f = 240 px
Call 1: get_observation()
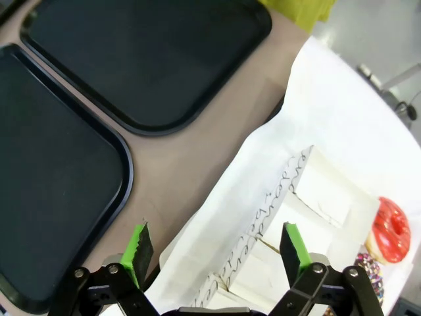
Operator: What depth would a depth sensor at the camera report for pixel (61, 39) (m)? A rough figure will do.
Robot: 0.27 m
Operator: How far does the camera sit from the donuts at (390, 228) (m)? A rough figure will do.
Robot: 0.23 m
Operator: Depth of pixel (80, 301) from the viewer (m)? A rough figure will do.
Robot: 0.08 m
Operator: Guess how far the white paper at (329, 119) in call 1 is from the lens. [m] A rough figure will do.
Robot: 0.25 m
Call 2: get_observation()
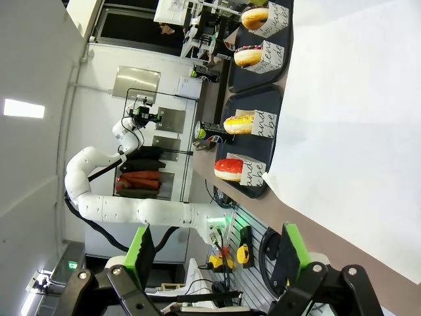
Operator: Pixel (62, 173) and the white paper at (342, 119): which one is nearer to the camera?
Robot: The white paper at (342, 119)
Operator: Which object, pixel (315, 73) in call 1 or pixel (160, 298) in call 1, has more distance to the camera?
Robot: Pixel (315, 73) in call 1
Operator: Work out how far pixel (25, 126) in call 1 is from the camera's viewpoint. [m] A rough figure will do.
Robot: 0.24 m
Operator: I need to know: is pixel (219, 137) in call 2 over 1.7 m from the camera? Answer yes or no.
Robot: No
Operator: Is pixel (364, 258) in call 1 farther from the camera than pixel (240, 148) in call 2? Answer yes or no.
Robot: No
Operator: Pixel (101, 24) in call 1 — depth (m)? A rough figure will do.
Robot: 0.28 m
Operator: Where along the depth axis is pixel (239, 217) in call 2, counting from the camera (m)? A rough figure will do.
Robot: 0.92 m
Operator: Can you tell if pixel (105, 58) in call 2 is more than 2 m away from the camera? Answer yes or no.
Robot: Yes
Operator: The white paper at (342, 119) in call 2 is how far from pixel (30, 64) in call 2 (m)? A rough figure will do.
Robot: 2.73 m
